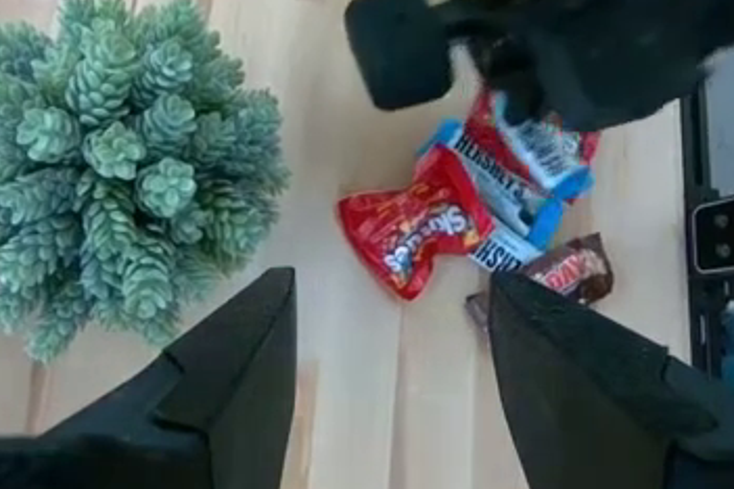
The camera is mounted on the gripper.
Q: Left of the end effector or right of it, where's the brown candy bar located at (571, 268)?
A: right
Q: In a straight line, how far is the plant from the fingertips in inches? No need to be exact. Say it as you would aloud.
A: six inches
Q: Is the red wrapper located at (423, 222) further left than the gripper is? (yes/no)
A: no
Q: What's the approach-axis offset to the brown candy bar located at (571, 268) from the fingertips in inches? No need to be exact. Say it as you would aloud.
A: ten inches
